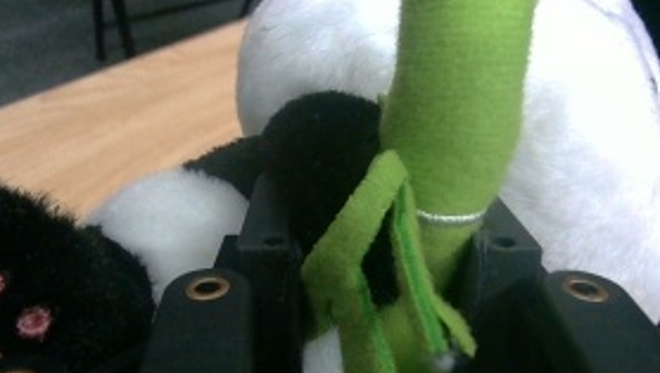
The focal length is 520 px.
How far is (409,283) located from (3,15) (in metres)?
1.75

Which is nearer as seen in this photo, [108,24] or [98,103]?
[98,103]

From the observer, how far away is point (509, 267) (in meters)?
0.08

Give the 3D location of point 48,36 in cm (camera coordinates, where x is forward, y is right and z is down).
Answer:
(141.9, -78.7, -41.9)

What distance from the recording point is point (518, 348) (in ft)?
0.26

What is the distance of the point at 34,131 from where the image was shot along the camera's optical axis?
39.7cm

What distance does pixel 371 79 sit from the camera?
10.7cm

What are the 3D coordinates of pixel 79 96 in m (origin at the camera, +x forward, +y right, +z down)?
(0.427, -0.210, -0.076)

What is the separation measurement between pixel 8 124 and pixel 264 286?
40.7 centimetres

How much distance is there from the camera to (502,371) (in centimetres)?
8.2

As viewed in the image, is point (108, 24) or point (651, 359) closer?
point (651, 359)

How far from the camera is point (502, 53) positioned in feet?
0.23

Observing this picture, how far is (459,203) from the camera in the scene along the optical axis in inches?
3.13

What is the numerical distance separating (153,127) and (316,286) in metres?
0.37

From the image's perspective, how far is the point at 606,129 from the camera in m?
0.10

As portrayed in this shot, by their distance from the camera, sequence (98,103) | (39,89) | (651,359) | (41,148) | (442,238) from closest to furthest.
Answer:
1. (651,359)
2. (442,238)
3. (41,148)
4. (98,103)
5. (39,89)

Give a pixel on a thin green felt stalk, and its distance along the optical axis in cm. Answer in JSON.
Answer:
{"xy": [445, 143], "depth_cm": 7.6}
